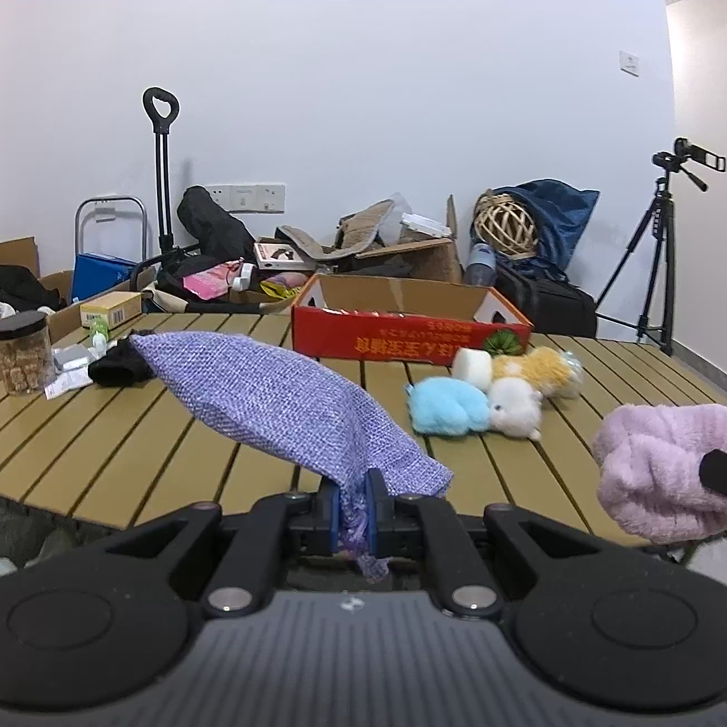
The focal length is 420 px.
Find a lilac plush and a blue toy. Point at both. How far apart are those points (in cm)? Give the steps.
Lilac plush: pixel (664, 463), depth ≈ 15.4 cm
Blue toy: pixel (447, 411), depth ≈ 40.1 cm
Difference across the image ≈ 5.5 cm
Depth difference = 40.1 - 15.4 = 24.7 cm
Distance = sqrt(difference across the image^2 + depth difference^2) = sqrt(5.5^2 + 24.7^2) = 25.3 cm
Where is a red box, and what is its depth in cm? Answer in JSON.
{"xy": [408, 338], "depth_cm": 56.1}
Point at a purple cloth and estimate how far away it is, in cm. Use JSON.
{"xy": [268, 402], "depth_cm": 14.0}
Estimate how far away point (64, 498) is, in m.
0.28
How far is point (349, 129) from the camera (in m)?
1.12
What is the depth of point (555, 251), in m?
1.05
